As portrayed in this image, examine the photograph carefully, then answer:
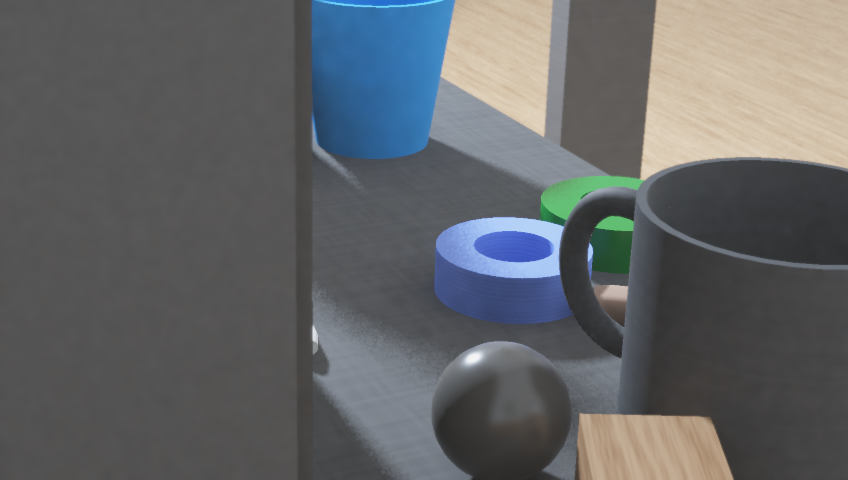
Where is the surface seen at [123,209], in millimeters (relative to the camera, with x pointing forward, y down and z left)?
(254, -5, 53)

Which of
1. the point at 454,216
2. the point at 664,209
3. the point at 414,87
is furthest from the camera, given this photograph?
the point at 414,87

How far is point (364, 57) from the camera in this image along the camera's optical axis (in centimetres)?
68.6

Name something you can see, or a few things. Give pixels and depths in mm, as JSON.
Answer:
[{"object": "ball", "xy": [501, 411], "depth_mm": 416}]

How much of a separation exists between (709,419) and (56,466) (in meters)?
0.201

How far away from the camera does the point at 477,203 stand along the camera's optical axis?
0.661 metres

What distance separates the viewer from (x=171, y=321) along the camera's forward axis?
0.864ft

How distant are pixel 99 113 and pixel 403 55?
44.9 centimetres

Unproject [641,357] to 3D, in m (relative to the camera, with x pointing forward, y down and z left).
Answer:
(0.429, 0.035, -0.065)

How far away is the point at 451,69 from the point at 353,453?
3577 mm

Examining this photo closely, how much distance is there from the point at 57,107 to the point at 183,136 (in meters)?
0.022

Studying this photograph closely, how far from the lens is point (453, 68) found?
157.39 inches

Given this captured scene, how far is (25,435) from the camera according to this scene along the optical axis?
269 millimetres

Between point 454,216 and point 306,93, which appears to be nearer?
point 306,93

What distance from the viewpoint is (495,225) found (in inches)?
23.03

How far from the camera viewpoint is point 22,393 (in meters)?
0.265

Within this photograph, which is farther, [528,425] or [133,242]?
[528,425]

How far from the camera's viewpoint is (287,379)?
27.1 centimetres
